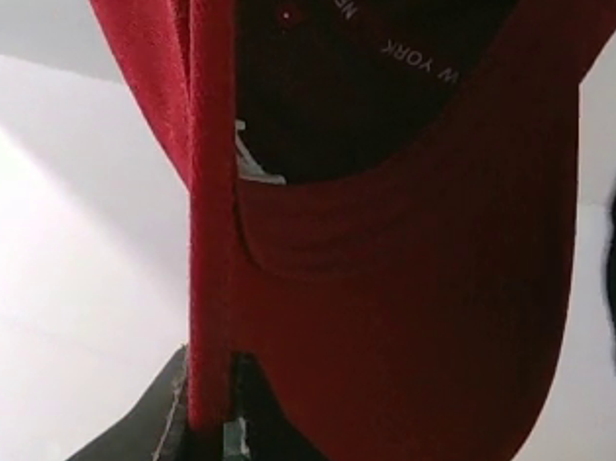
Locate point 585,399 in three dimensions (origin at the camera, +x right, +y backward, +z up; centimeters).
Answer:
(25.8, -72.7, -15.9)

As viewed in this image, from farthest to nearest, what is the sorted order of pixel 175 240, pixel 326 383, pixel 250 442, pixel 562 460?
pixel 175 240, pixel 562 460, pixel 326 383, pixel 250 442

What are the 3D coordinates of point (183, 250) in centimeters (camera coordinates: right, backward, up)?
(-13.5, -82.0, -2.2)

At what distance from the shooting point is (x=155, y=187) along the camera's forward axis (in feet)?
2.766

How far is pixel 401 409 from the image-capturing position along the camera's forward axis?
204 millimetres

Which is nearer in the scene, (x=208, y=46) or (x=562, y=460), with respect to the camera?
(x=208, y=46)

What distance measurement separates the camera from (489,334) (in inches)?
8.52

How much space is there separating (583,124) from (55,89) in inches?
22.52

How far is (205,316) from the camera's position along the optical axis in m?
0.107

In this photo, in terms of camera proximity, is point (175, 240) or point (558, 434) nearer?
point (558, 434)

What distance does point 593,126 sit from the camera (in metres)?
0.702

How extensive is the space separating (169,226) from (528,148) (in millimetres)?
642

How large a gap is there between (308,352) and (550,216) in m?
0.082

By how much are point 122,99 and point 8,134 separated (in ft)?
0.456

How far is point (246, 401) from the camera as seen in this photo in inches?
4.50

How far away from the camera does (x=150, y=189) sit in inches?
33.17

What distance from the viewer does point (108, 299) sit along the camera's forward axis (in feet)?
2.640

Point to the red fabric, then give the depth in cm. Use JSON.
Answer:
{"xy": [407, 293], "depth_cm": 20.8}
